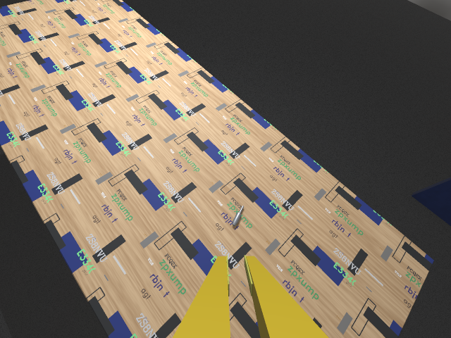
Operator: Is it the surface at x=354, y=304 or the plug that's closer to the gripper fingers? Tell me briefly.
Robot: The plug is the nearer one.
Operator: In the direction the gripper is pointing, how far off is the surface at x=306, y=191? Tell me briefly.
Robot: Estimated 30.9 cm.
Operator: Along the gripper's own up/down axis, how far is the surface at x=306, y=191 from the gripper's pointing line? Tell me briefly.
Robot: A correction of 0.3 cm up.
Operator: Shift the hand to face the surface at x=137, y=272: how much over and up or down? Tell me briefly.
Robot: I'd say 14.9 cm to the left and 11.8 cm down.
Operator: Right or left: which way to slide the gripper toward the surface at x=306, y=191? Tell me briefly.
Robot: It's right for the surface at x=306, y=191.
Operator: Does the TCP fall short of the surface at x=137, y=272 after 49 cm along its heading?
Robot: no
